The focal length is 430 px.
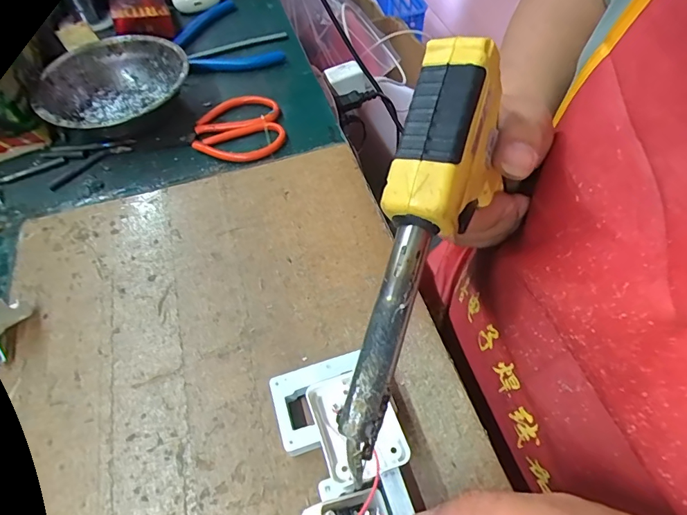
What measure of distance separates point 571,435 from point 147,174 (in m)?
0.35

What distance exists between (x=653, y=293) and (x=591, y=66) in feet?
0.45

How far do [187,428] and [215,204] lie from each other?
16.3 cm

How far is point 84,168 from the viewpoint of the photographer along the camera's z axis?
0.36 meters

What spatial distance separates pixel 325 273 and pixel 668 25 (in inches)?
8.54

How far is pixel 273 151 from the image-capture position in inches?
14.06

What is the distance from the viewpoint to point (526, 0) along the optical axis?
14.14 inches

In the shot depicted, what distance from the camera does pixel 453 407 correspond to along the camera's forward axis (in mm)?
236

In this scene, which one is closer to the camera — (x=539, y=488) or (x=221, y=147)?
(x=539, y=488)

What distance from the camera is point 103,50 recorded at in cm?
39.7

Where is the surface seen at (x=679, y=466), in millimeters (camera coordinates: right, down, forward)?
(126, 79, 161)

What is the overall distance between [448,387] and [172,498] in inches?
6.16

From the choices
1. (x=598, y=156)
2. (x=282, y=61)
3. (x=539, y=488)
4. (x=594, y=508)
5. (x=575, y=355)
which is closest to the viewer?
(x=594, y=508)

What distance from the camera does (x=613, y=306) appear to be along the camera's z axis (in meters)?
0.17

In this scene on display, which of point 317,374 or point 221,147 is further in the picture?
point 221,147

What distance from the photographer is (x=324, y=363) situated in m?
0.24

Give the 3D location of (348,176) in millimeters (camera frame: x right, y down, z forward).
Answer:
(4, -65, 338)

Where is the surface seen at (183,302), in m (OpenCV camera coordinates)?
(-0.105, 0.030, 0.280)

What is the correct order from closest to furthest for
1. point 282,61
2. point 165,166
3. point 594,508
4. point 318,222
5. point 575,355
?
point 594,508 → point 575,355 → point 318,222 → point 165,166 → point 282,61

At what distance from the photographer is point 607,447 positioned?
0.666 ft

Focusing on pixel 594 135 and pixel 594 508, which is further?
pixel 594 135

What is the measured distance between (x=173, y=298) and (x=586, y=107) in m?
0.27

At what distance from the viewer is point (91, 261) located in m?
0.30
